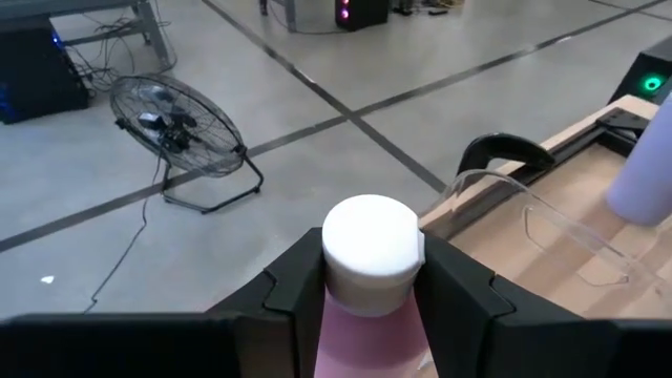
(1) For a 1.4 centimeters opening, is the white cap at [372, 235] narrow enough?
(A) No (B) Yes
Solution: A
